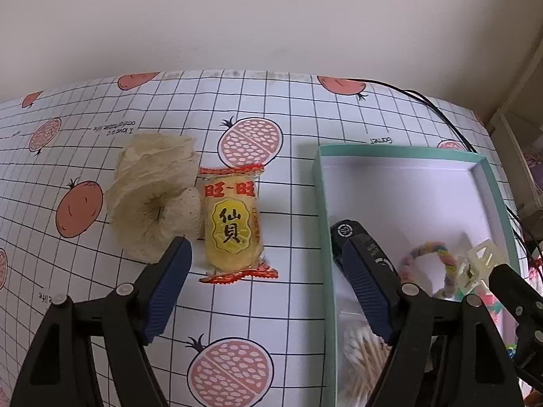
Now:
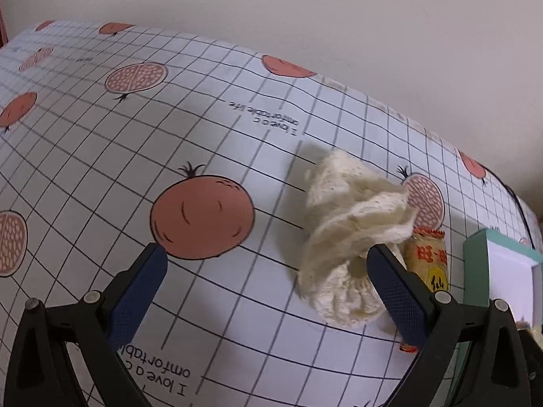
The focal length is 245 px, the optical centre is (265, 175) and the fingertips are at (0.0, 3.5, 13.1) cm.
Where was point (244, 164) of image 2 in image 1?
[98, 167]
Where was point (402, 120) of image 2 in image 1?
[238, 76]
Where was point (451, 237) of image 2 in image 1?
[292, 166]
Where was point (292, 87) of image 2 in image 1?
[135, 96]
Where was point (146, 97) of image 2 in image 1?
[50, 146]
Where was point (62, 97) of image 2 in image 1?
[8, 166]
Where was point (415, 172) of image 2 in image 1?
[242, 118]
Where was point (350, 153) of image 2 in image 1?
[172, 127]
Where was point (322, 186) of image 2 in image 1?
[122, 164]
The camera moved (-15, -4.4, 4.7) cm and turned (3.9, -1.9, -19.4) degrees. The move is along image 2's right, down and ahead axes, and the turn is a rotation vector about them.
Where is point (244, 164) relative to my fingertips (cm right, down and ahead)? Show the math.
Match in image 1: (98, 167)
Lens distortion: too large to triangulate
Depth by eye ≈ 18.5 cm
Right of the camera = (x − centre x) × depth ÷ focal length = (244 − 265) × 18.5 ÷ 245 = -1.6 cm
Down from the camera = (y − centre y) × depth ÷ focal length = (164 − 175) × 18.5 ÷ 245 = -0.8 cm
From the fingertips = (right, down, depth) − fingertips = (-1.6, -0.8, 18.5) − (0.0, 3.5, 13.1) = (-1.6, -4.3, 5.4) cm
Between the fingers? no
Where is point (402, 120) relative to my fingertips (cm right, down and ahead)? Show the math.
Match in image 1: (238, 76)
Lens distortion: too large to triangulate
Depth by eye ≈ 25.9 cm
Right of the camera ≈ 16.7 cm
Down from the camera ≈ -6.7 cm
From the fingertips = (right, down, depth) − fingertips = (16.7, -6.7, 25.9) − (0.0, 3.5, 13.1) = (16.7, -10.2, 12.8) cm
Between the fingers? no
